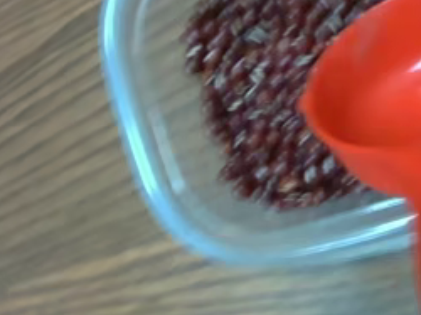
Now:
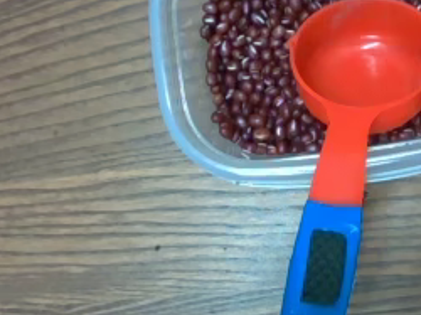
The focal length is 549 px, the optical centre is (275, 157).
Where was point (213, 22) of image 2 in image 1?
[198, 55]
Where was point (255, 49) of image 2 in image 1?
[259, 75]
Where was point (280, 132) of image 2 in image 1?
[311, 175]
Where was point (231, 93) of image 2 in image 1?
[240, 139]
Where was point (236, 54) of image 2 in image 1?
[236, 88]
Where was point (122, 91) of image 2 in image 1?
hidden
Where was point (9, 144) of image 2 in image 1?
[26, 236]
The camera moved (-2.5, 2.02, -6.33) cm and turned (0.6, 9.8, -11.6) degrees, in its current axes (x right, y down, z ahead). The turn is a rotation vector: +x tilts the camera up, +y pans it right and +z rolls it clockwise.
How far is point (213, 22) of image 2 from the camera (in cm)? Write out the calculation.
Same point in image 1: (198, 55)
Lens distortion: small
Without the rotation = (198, 55) rotated by (-0.6, -9.8, 11.6) degrees = (123, 34)
Disparity in x = 123 - 213 = -90 px
Pixels from centre = 123 - 275 = -152 px
Depth = (focal length * move right - pixels from centre * move ahead) / disparity = (549 * (-2.5) - (-152) * (-6.33)) / (-90) = (-1372.5 - 962.16) / (-90) = -2334.66 / (-90) = 25.9 cm
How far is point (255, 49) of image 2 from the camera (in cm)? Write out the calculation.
Same point in image 1: (259, 75)
Lens distortion: small
Without the rotation = (259, 75) rotated by (-0.6, -9.8, 11.6) degrees = (181, 68)
Disparity in x = 181 - 255 = -74 px
Pixels from centre = 181 - 275 = -94 px
Depth = (focal length * move right - pixels from centre * move ahead) / disparity = (549 * (-2.5) - (-94) * (-6.33)) / (-74) = (-1372.5 - 595.02) / (-74) = -1967.52 / (-74) = 26.6 cm
